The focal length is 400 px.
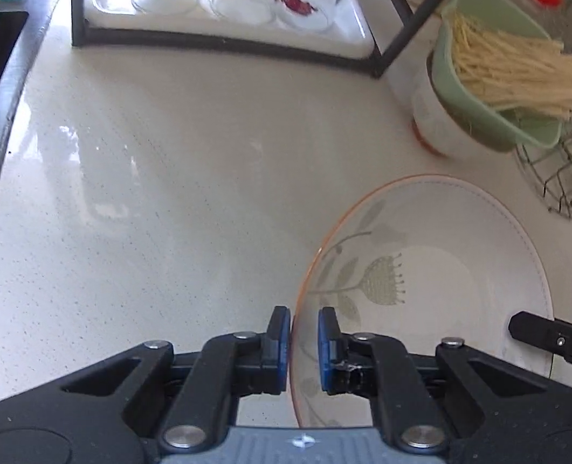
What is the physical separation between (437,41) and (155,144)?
0.239 meters

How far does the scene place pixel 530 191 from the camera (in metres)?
0.419

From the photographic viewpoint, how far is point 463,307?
0.726 ft

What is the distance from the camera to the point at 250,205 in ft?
0.920

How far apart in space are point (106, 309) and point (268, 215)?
5.02 inches

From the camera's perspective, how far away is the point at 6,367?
18.4 cm

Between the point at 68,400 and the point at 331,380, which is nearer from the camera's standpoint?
the point at 68,400

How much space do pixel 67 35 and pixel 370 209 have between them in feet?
0.949

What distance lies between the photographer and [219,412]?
0.067 meters

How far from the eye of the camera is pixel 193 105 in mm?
295

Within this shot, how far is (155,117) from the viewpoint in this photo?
0.917 feet

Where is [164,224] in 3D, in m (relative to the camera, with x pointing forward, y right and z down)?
(0.253, -0.078, -0.005)

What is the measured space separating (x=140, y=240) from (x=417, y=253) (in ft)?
0.546

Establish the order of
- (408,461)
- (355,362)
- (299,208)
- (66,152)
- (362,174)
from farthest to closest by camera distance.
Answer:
(362,174) → (299,208) → (66,152) → (355,362) → (408,461)

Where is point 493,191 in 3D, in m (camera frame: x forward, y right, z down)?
(0.389, 0.220, -0.043)

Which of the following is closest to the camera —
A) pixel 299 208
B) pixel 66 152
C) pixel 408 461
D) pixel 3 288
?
pixel 408 461

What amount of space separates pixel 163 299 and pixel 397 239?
0.463ft

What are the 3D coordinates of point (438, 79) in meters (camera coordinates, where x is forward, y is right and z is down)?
(0.293, 0.122, -0.123)

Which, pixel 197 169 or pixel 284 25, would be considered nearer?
pixel 197 169

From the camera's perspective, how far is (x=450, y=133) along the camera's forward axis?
1.017 ft

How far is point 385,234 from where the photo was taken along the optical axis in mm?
203

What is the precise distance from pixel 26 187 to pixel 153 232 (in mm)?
95

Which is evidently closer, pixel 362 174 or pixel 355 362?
pixel 355 362
